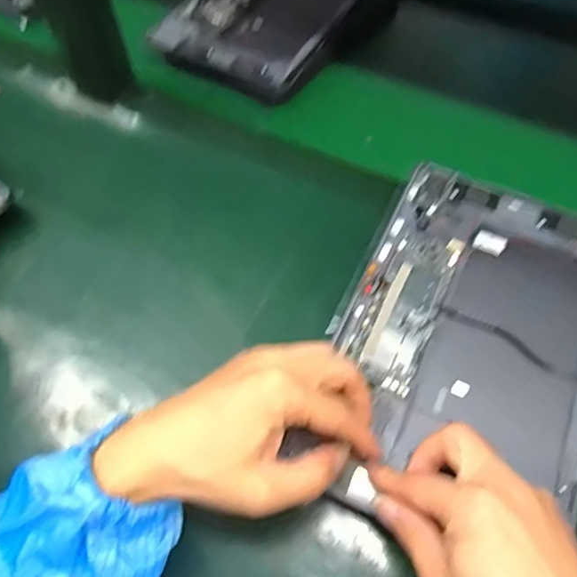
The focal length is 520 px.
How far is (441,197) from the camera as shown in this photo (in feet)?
1.306

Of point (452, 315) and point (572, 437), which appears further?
point (452, 315)

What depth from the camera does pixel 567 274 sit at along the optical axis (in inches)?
14.19

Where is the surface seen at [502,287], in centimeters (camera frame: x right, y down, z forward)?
(15.3, -0.1, 36.1)

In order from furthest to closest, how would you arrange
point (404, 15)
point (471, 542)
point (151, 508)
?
point (404, 15)
point (151, 508)
point (471, 542)

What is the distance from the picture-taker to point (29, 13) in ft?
1.961

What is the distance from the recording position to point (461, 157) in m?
0.513

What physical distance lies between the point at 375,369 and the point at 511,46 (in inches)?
22.47

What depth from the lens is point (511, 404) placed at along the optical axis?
1.062ft

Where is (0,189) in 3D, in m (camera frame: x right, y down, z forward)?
(-0.237, -0.083, 0.446)

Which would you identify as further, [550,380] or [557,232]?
[557,232]

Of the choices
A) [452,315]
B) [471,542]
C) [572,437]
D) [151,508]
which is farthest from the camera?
[452,315]

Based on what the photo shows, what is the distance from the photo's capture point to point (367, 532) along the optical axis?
32.0 cm

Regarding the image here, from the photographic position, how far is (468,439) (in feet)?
0.878

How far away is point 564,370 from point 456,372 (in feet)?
0.230

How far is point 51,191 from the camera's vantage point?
1.466 feet

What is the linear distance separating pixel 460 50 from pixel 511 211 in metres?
0.392

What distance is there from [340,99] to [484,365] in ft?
0.976

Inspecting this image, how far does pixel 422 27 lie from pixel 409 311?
0.462 meters

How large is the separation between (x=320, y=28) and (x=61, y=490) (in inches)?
18.97

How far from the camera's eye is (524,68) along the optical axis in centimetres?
69.7

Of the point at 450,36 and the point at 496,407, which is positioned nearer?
the point at 496,407

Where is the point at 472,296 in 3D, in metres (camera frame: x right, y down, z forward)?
(0.130, 0.006, 0.359)
